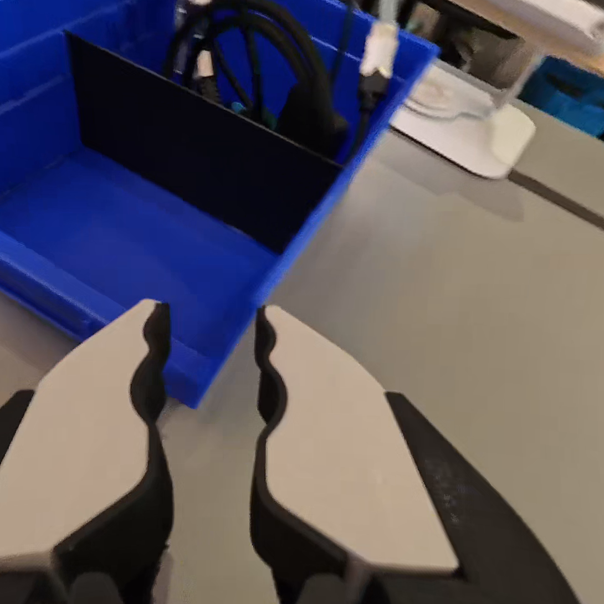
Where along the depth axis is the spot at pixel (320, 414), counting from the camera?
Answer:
approx. 8.8 centimetres
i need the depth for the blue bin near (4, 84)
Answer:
approx. 24.5 centimetres
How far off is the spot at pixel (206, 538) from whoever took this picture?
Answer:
approx. 19.4 centimetres
